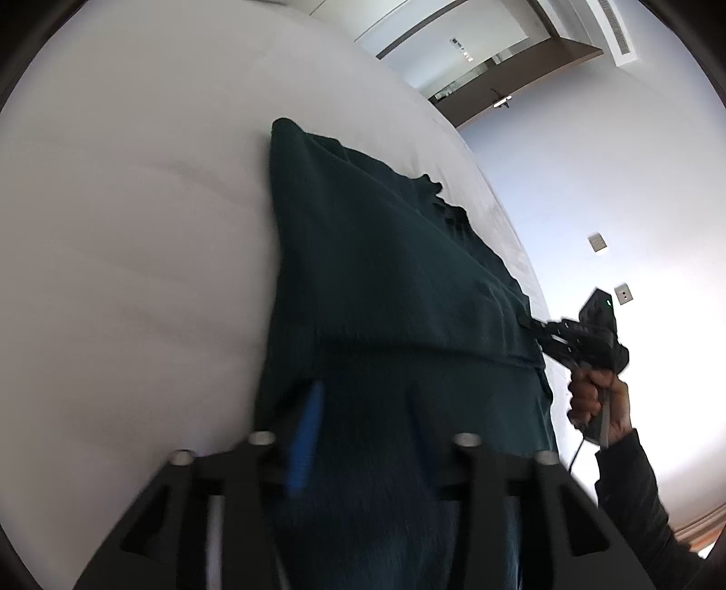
- Give the depth of the surface at (574, 265) relative to the camera.
- about 978 millimeters
- which one is more distant the surface at (310, 145) or the white sheet @ (136, 227)
If it isn't there, say 'N/A'.
- the surface at (310, 145)
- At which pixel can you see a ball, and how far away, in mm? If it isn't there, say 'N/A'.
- N/A
